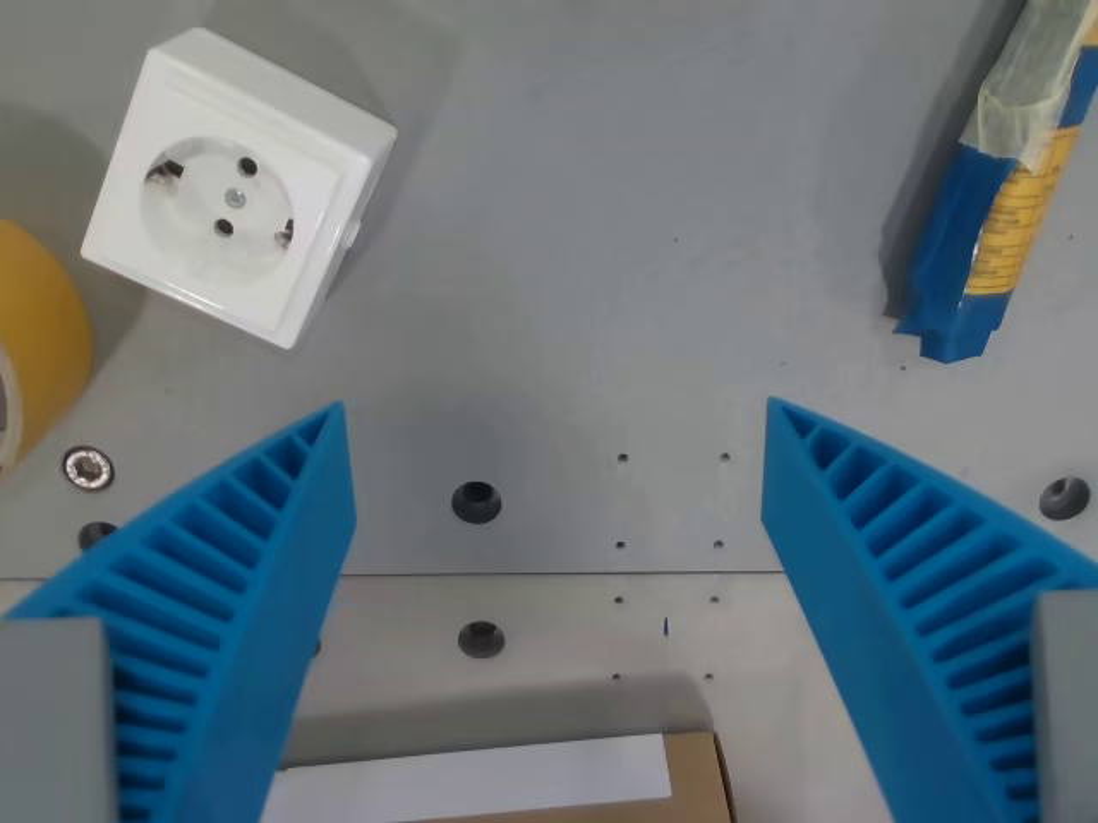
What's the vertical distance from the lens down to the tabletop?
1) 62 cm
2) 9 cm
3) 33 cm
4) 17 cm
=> 3) 33 cm
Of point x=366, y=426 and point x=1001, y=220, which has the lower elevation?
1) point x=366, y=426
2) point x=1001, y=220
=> 1) point x=366, y=426
